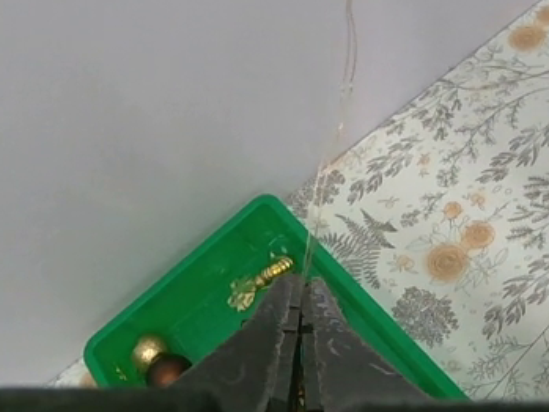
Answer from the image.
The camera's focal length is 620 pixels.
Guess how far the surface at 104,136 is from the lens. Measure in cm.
Approximately 51.2 cm
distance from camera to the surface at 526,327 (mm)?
Approximately 526 mm
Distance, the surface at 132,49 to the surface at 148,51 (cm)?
Approximately 1.3 cm
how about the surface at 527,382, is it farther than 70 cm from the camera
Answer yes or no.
No
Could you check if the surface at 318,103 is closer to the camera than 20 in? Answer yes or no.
No
